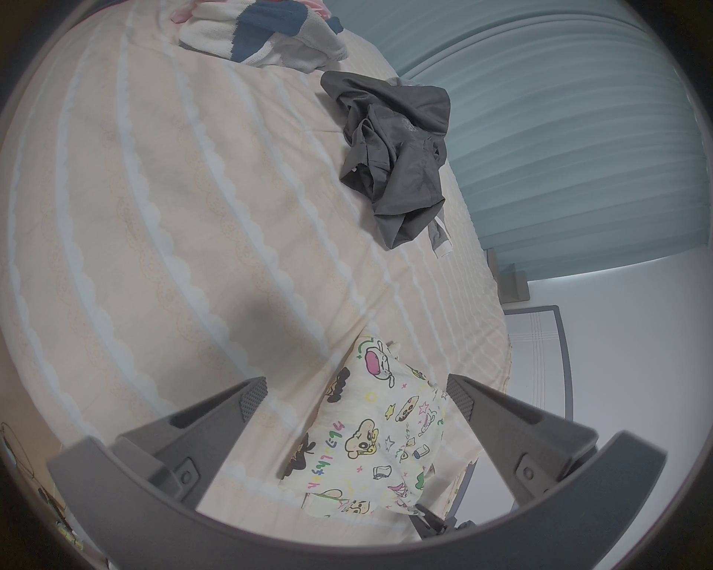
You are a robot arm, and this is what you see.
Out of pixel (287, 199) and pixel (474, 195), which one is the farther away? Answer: Pixel (474, 195).
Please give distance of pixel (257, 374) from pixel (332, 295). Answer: 12.0 centimetres.
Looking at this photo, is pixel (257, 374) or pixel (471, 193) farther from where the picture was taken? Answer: Pixel (471, 193).
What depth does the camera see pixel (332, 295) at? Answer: 23.0 centimetres.
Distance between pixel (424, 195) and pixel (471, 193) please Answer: 127.0 centimetres.
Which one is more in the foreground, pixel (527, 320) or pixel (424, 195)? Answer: Pixel (424, 195).
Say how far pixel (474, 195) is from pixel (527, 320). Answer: 94.4 centimetres.
